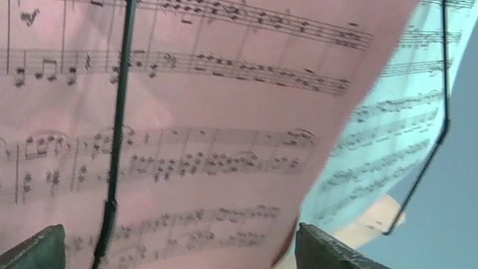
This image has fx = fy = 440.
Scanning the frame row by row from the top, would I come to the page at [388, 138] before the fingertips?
yes
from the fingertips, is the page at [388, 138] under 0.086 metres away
no
